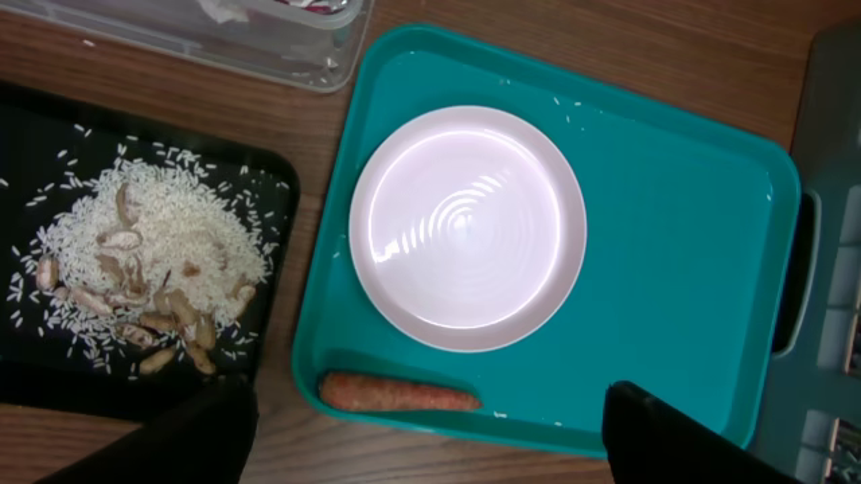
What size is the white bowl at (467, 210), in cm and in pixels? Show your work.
True size ≈ 19.0 cm
Edges: (468, 106), (468, 351)
Apparent size = 351 - 106 = 245 px
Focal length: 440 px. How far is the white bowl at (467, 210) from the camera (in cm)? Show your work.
Depth = focal length × true size / apparent size = 440 × 19.0 / 245 = 34.1 cm
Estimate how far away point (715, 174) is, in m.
0.399
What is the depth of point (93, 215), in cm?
29.5
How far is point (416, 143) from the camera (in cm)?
33.4
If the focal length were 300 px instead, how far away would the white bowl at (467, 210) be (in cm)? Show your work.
Depth = focal length × true size / apparent size = 300 × 19.0 / 245 = 23.3 cm
